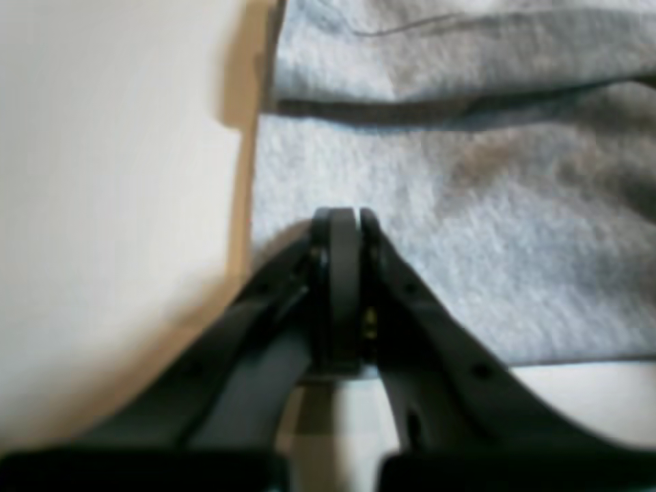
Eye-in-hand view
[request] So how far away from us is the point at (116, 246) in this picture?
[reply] Approx. 13.1 centimeters.
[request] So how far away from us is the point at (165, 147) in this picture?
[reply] Approx. 14.3 centimeters.
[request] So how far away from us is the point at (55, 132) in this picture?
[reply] Approx. 14.7 centimeters.
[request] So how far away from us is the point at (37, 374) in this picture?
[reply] Approx. 11.9 centimeters.
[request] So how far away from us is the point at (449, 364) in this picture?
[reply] Approx. 6.2 centimeters.
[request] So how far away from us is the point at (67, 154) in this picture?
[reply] Approx. 14.4 centimeters.
